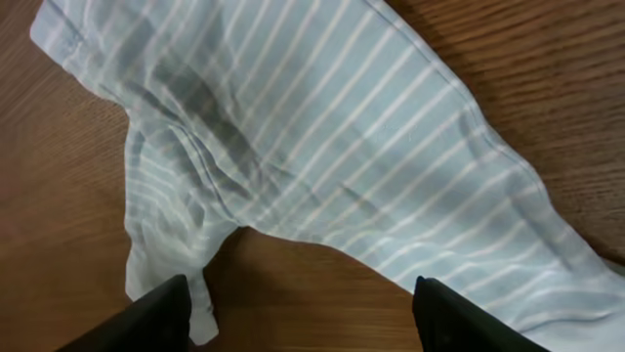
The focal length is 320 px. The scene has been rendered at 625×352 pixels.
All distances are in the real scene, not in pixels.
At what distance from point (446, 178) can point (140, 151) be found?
18.1 centimetres

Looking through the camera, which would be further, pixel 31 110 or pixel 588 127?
pixel 31 110

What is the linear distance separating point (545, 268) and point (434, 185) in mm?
58

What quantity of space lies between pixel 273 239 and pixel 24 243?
0.301m

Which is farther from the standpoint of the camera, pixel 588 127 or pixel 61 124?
pixel 61 124

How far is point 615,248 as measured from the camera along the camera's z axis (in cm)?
12.0

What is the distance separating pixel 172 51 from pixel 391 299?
17.4 cm

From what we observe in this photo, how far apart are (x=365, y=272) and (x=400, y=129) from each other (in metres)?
0.080

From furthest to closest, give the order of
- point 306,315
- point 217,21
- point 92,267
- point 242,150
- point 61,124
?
point 92,267 > point 61,124 > point 306,315 > point 242,150 > point 217,21

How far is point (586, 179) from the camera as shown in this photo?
4.55 inches

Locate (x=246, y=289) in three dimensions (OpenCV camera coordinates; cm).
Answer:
(-4.2, 7.7, 21.2)

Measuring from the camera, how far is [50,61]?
7.95 inches

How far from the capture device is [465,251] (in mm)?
144

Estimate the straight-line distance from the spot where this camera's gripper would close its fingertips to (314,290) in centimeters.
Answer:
10.0

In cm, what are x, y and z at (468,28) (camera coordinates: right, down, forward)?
(5.7, -5.2, 11.2)

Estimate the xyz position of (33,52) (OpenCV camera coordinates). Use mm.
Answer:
(-180, -80, 205)

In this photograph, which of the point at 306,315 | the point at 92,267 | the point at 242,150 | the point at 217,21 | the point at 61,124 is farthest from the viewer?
the point at 92,267

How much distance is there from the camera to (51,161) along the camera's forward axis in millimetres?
245

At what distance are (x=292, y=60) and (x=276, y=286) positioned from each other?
13.6 centimetres

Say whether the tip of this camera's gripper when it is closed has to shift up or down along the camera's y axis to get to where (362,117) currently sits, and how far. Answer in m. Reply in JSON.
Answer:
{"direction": "up", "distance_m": 0.060}

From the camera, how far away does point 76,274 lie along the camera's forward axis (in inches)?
11.81

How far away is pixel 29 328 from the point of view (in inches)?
15.93

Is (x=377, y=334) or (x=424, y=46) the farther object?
(x=377, y=334)

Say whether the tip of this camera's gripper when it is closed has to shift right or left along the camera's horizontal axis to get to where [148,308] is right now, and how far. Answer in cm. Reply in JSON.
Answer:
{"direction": "left", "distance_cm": 3.6}

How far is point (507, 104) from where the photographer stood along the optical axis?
0.116 metres

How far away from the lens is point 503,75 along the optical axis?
113 mm

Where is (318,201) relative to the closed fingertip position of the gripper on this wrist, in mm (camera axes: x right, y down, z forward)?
(5, -21, 69)
